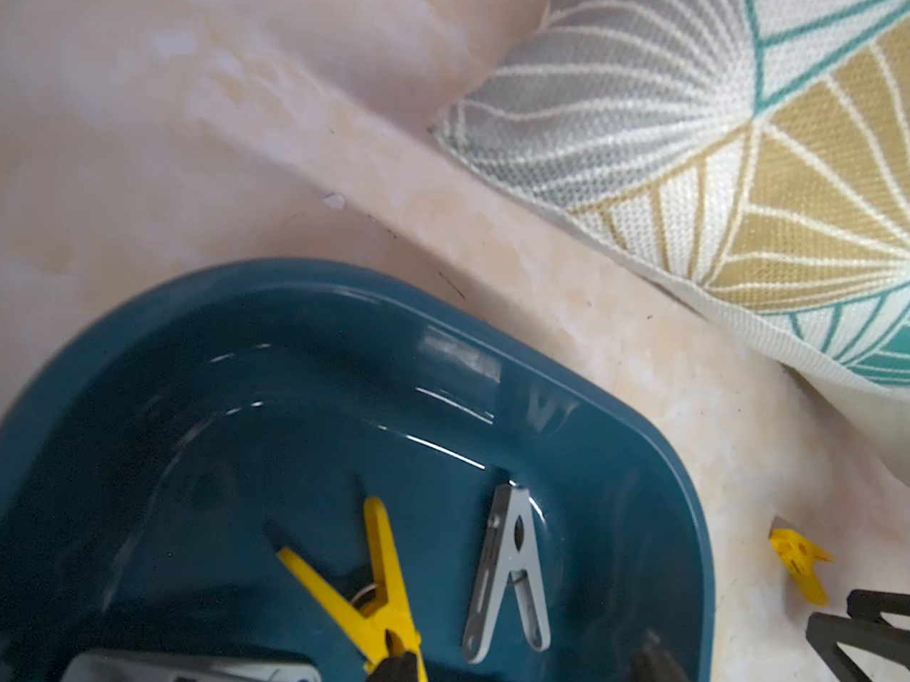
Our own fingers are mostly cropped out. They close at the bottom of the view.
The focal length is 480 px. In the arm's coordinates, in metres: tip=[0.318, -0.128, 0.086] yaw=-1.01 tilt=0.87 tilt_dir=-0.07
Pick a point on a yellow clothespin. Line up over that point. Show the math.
Yellow clothespin: pixel (378, 627)
Where the gripper would land: (405, 622)
Gap right in the picture ~ -0.009 m
Gap up in the picture ~ -0.001 m
Picture right, in the arm's axes = (cos(yaw), sin(yaw)) = (cos(-1.01), sin(-1.01)) = (0.532, -0.847)
Picture up, in the arm's axes = (-sin(yaw), cos(yaw)) = (0.847, 0.532)
Move = gap right * picture right + gap up * picture up = -0.009 * (0.532, -0.847) + (-0.001) * (0.847, 0.532) = (-0.006, 0.007) m
Target = tip + move = (0.318, -0.128) + (-0.006, 0.007) = (0.312, -0.121) m
Distance to move = sqrt((-0.006)**2 + 0.007**2) = 0.009 m
Lined up before moving (within 0.02 m)? 0.009 < 0.02, so yes
